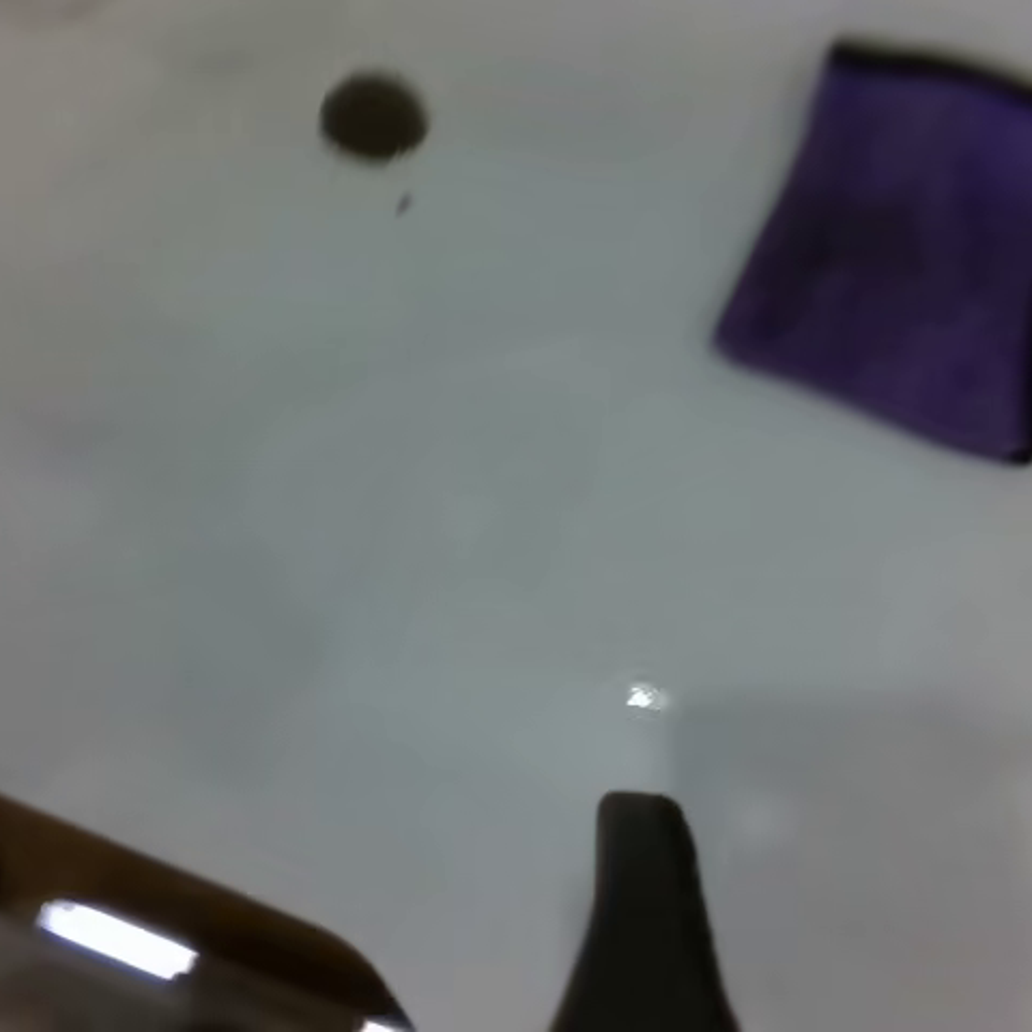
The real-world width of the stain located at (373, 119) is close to 4 cm.
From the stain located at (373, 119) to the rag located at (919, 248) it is 19 cm.
